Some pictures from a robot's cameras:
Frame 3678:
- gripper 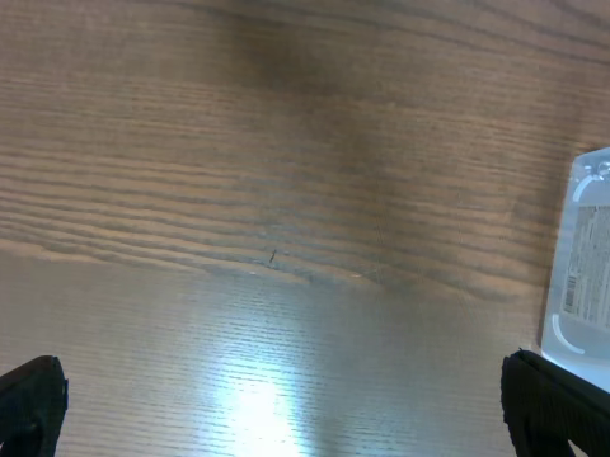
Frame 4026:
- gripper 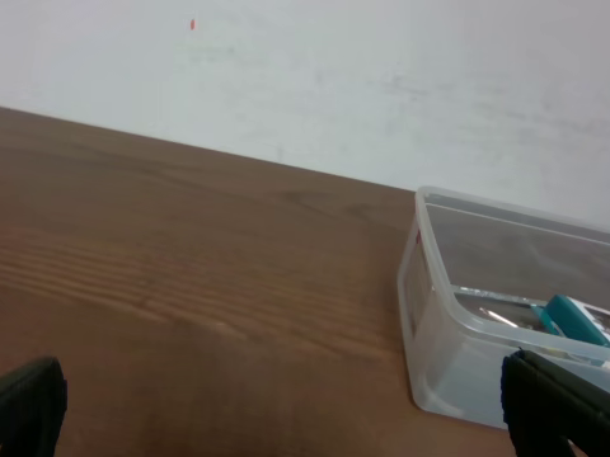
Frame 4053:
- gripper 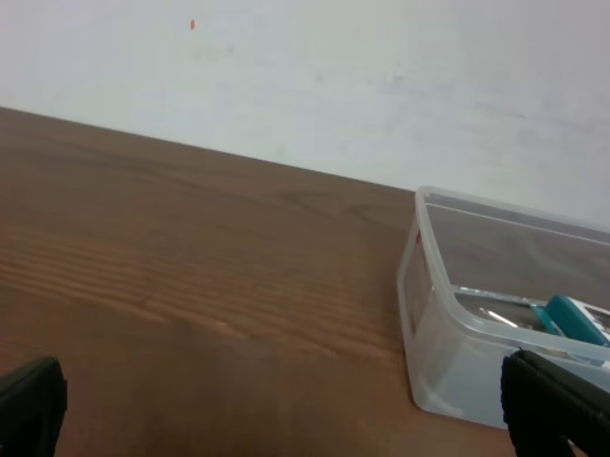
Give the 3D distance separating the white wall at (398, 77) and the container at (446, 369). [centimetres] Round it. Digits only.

39

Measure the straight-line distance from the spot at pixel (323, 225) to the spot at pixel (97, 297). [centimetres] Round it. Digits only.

26

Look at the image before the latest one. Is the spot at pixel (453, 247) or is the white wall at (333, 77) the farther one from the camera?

white wall at (333, 77)

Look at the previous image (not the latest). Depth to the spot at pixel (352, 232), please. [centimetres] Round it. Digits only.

49

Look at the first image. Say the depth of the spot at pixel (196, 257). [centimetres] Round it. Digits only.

31

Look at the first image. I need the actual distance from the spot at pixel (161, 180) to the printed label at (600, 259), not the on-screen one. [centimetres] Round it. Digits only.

31

